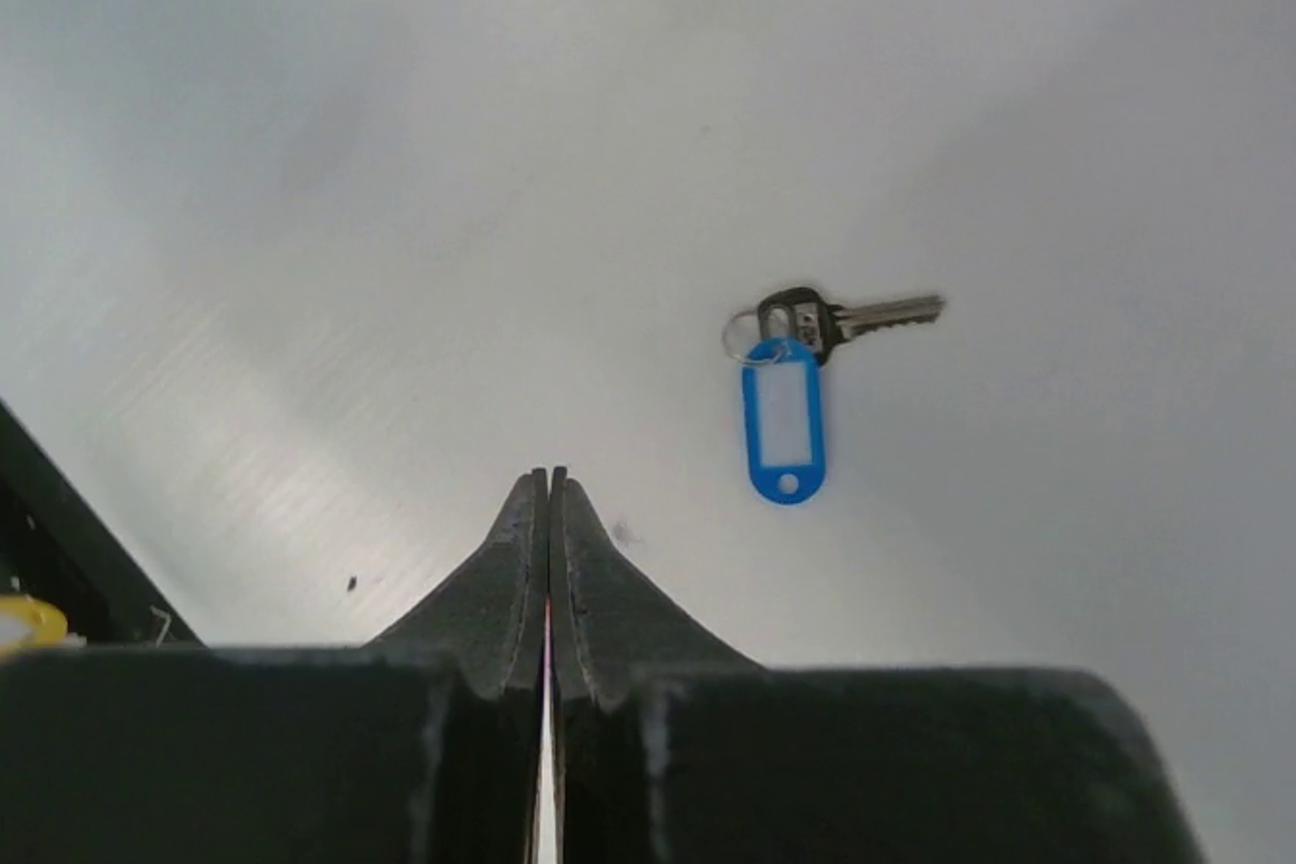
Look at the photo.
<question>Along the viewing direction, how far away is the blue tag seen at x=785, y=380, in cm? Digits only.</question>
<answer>24.7</answer>
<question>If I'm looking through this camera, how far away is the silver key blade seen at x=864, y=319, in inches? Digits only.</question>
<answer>9.6</answer>
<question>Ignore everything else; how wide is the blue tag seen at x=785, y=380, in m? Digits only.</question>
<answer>0.022</answer>
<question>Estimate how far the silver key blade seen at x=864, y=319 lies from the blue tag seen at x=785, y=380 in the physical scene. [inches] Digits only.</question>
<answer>1.1</answer>
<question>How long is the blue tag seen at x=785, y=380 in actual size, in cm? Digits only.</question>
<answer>4.9</answer>
